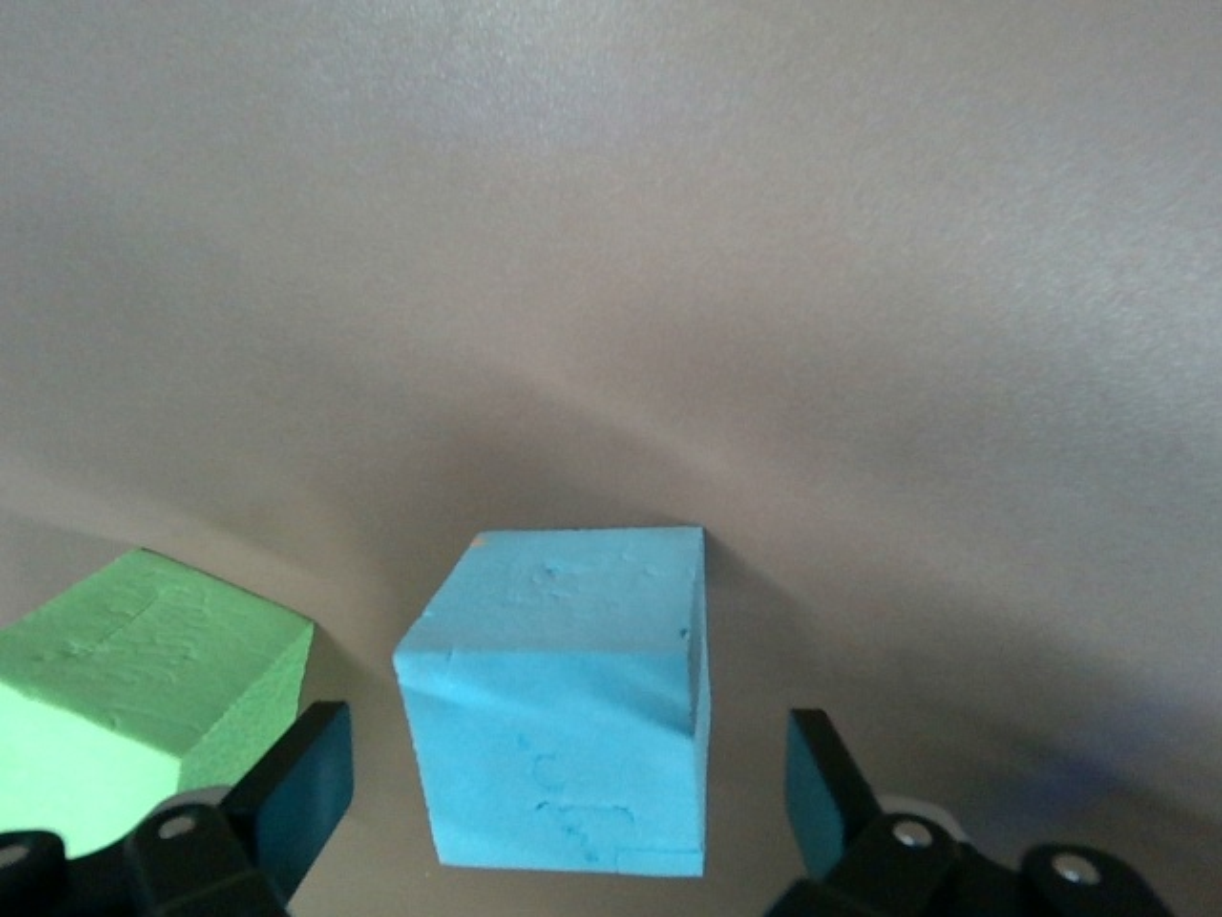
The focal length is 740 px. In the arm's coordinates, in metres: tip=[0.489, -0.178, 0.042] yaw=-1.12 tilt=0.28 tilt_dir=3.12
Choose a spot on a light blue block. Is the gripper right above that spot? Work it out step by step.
Light blue block: pixel (566, 719)
Where the gripper would land: (570, 746)
Error right in the picture: about 0.001 m
Error up in the picture: about 0.014 m
Picture right, in the arm's axes = (cos(yaw), sin(yaw)) = (cos(-1.12), sin(-1.12)) = (0.436, -0.900)
Picture up, in the arm's axes = (-sin(yaw), cos(yaw)) = (0.900, 0.436)
Move = error right * picture right + error up * picture up = 0.001 * (0.436, -0.900) + 0.014 * (0.900, 0.436) = (0.013, 0.005) m
Goal = tip + move = (0.489, -0.178) + (0.013, 0.005) = (0.502, -0.173) m
Length of the move = sqrt(0.013^2 + 0.005^2) = 0.014 m
Lined up (within 0.02 m)? 0.014 < 0.02, so yes
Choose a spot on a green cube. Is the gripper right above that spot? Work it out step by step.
Green cube: pixel (142, 688)
Where the gripper would land: (570, 746)
Error right in the picture: about -0.109 m
Error up in the picture: about 0.002 m
Picture right, in the arm's axes = (cos(yaw), sin(yaw)) = (cos(-1.12), sin(-1.12)) = (0.436, -0.900)
Picture up, in the arm's axes = (-sin(yaw), cos(yaw)) = (0.900, 0.436)
Move = error right * picture right + error up * picture up = -0.109 * (0.436, -0.900) + 0.002 * (0.900, 0.436) = (-0.046, 0.099) m
Goal = tip + move = (0.489, -0.178) + (-0.046, 0.099) = (0.443, -0.079) m
Length of the move = sqrt((-0.046)^2 + 0.099^2) = 0.109 m
Lined up (within 0.02 m)? 0.109 >= 0.02, so no
